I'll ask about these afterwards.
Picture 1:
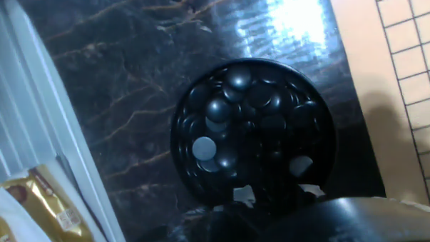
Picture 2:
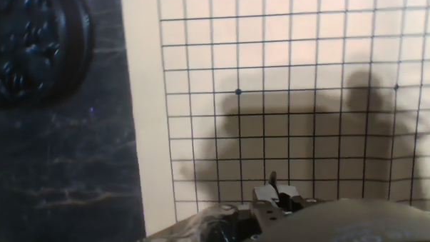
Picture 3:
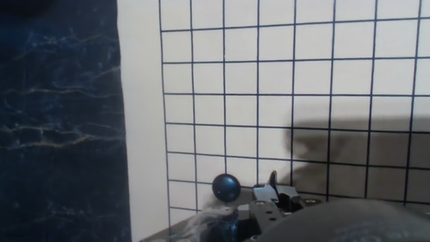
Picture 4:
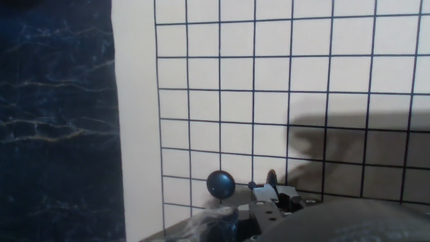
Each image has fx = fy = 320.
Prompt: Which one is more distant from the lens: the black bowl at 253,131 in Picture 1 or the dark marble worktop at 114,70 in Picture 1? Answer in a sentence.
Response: Between the black bowl at 253,131 in Picture 1 and the dark marble worktop at 114,70 in Picture 1, the more distant from the lens is the dark marble worktop.

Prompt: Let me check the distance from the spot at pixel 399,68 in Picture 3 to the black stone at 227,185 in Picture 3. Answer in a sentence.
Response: A straight line from the spot at pixel 399,68 in Picture 3 to the black stone at 227,185 in Picture 3 would be 13.7 centimeters long.

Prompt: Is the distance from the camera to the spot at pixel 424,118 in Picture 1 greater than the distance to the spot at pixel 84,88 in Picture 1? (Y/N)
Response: N

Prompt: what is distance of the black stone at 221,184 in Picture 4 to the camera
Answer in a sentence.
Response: The distance between the lens and the black stone at 221,184 in Picture 4 is 23.5 centimeters.

